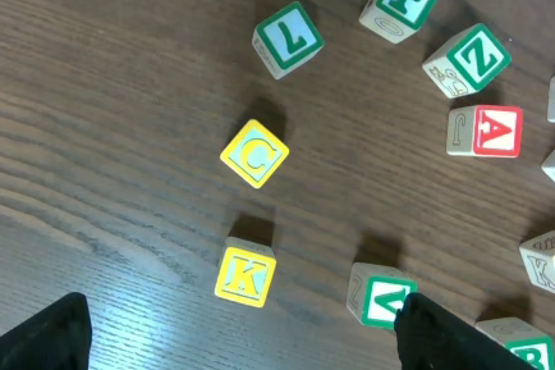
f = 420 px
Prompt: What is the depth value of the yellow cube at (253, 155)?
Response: 0.239 meters.

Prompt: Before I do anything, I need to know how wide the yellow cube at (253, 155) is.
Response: 0.029 meters.

